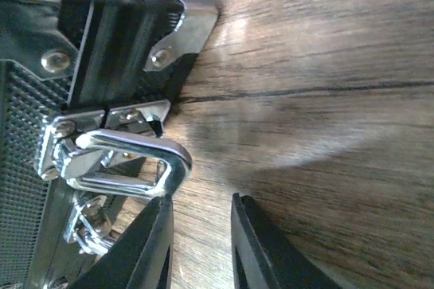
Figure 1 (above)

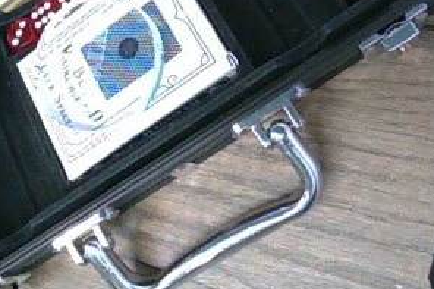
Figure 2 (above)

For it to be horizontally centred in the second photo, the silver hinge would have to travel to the left.
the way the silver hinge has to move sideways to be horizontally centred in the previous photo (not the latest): right.
